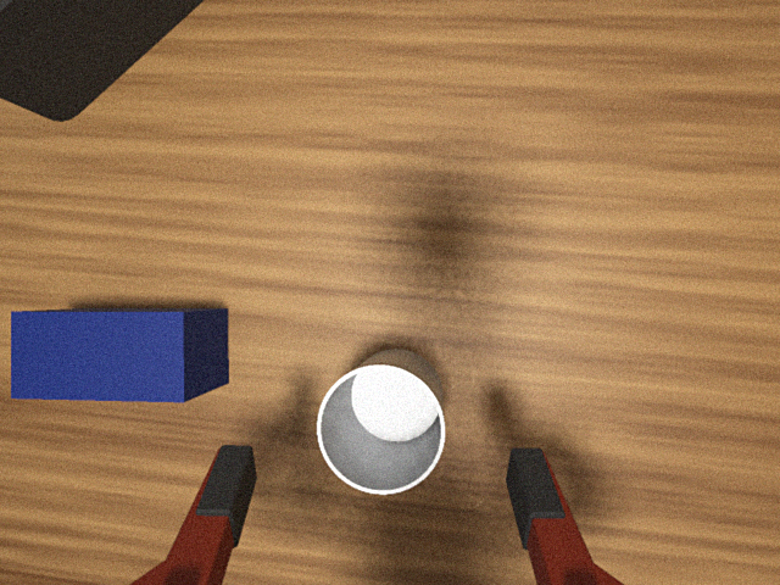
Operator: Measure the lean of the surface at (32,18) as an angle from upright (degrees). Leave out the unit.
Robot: 0
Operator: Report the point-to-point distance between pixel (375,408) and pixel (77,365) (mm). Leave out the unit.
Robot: 114
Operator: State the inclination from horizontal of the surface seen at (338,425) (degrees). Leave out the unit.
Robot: 89
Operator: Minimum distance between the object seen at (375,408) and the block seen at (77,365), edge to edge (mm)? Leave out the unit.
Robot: 53
